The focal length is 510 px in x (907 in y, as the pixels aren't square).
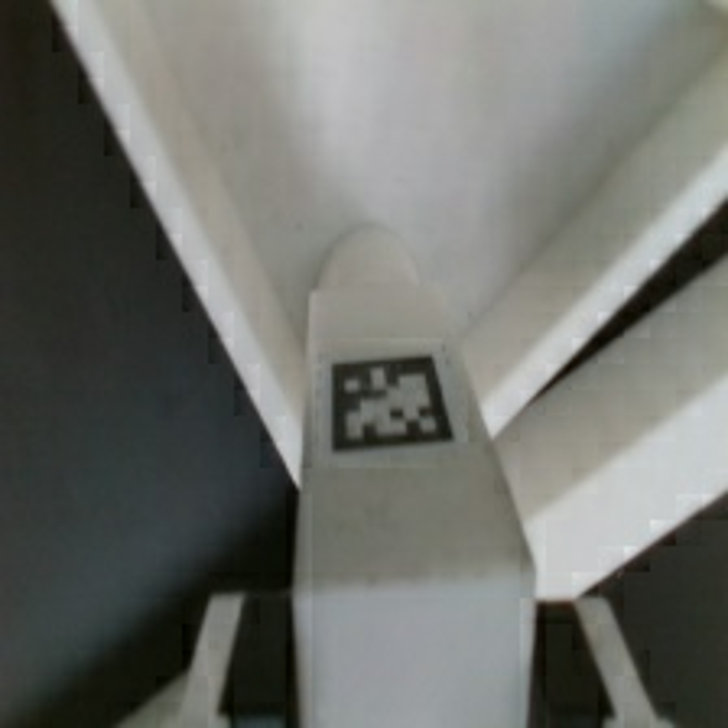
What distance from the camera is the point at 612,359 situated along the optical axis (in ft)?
0.495

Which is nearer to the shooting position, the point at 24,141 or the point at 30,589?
the point at 24,141

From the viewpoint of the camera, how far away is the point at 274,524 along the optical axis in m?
0.167

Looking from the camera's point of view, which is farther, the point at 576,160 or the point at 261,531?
the point at 261,531

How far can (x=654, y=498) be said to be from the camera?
0.136 m

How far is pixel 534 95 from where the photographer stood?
5.42 inches

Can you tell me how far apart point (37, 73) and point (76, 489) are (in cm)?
7.1

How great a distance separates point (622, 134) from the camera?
14.1 centimetres

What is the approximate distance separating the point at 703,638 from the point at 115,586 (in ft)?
0.684

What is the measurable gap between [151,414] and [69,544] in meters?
0.039

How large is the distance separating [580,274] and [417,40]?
2.21 inches

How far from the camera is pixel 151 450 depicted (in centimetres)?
15.9

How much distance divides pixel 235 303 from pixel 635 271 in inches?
3.97

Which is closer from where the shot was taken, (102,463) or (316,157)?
(316,157)

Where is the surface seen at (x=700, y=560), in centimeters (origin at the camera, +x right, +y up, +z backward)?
(11.6, -4.0, -18.0)

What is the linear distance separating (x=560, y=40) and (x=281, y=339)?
3.40 inches

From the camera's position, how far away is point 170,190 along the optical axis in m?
0.119

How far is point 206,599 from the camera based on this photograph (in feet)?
0.568

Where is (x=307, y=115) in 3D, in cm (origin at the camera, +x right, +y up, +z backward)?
(-1.6, 3.6, -13.6)

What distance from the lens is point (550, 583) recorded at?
140 mm

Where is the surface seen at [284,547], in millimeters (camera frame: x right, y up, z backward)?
(-28, -35, -169)
